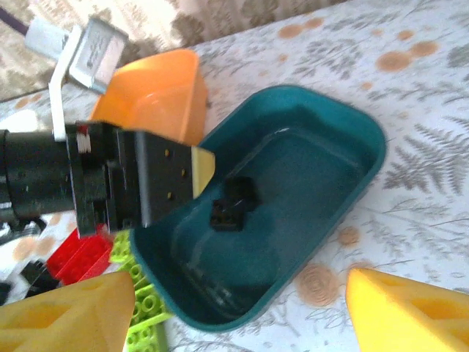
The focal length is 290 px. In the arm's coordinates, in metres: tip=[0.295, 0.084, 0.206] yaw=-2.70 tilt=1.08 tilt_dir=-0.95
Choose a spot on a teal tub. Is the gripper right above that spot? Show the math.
Teal tub: at (311, 152)
Going straight down, the gripper lands at: (311, 339)
Gap right in the picture ≈ 0.032 m
Gap up in the picture ≈ 0.190 m
Picture right, in the arm's axes = (cos(yaw), sin(yaw)) = (cos(-2.70), sin(-2.70)) = (-0.904, -0.427)
Picture up, in the arm's axes = (-sin(yaw), cos(yaw)) = (0.427, -0.904)
Move = gap right × picture right + gap up × picture up = 0.032 × (-0.904, -0.427) + 0.190 × (0.427, -0.904) = (0.052, -0.185) m
Goal = tip + move = (0.295, 0.084) + (0.052, -0.185) = (0.347, -0.101) m
Length of the move = √(0.052² + (-0.185)²) = 0.192 m
Lined up (within 0.02 m)? 0.192 ≥ 0.02, so no
